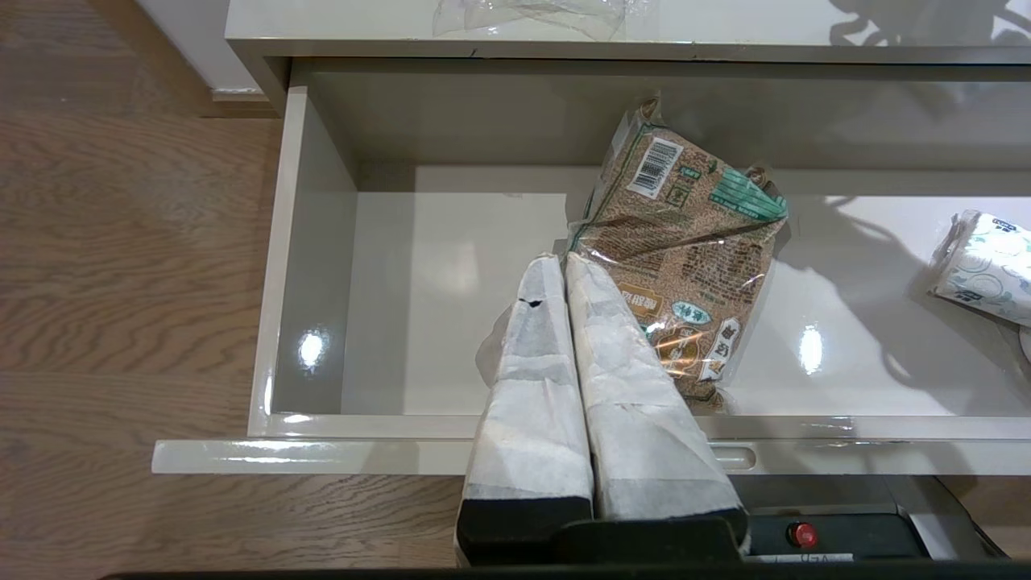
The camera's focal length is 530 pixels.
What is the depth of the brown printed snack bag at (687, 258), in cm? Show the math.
Physical size ≈ 17.9 cm
Edges: (585, 209), (758, 292)
Size in the image = sqrt((758 - 585)^2 + (292 - 209)^2) = 192 px
Distance = focal length * physical size / size in the image = 530 * 17.9 / 192 = 49.4 cm
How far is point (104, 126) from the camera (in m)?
1.061
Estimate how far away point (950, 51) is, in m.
0.378
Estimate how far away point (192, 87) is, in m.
0.989
